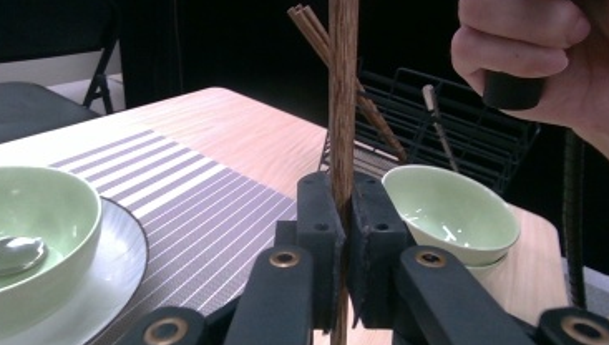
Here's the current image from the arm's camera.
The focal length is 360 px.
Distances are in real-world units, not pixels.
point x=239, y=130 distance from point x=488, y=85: 426 mm
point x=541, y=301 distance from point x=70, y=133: 569 mm
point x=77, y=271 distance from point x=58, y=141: 275 mm
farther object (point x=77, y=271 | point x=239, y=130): point x=239, y=130
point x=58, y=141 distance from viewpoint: 424 mm
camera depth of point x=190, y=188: 399 mm
